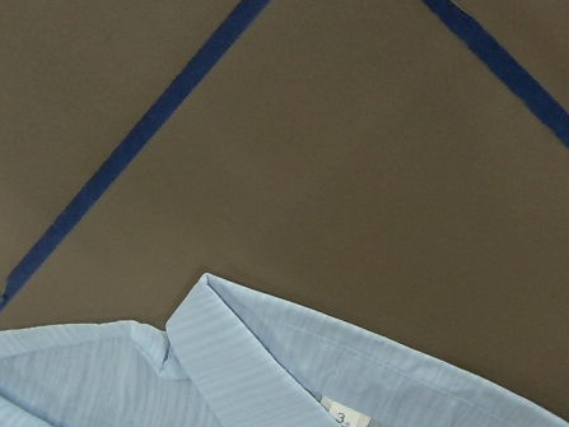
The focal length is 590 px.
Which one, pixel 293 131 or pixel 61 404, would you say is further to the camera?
pixel 61 404

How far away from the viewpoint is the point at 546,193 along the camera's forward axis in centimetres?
25.8

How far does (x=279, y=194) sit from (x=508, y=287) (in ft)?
0.367

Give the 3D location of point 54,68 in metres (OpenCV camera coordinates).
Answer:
(-0.112, -0.071, 0.281)

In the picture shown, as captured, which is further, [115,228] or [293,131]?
[115,228]

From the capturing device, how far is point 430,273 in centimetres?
27.5

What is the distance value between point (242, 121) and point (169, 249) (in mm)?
75

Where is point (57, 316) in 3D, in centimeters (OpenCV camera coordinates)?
(-12.2, 5.5, 31.5)

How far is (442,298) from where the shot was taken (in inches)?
10.90

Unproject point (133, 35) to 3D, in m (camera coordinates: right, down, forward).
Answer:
(-0.071, -0.084, 0.272)

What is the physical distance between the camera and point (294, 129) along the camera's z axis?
27.1 centimetres

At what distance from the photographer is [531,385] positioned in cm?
27.8

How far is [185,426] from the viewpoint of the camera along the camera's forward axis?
31.8 cm

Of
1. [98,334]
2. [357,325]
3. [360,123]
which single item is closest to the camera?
[360,123]

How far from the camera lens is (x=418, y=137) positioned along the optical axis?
0.262 metres

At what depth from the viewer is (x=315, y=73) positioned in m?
0.264

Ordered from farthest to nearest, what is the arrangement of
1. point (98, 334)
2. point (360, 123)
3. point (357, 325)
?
point (98, 334), point (357, 325), point (360, 123)

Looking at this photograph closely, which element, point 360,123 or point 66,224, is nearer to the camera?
point 360,123

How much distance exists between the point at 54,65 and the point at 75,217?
0.251ft

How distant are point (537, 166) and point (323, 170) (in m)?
0.092

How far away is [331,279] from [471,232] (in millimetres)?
68

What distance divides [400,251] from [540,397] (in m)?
0.093

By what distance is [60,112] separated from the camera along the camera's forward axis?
11.27 inches
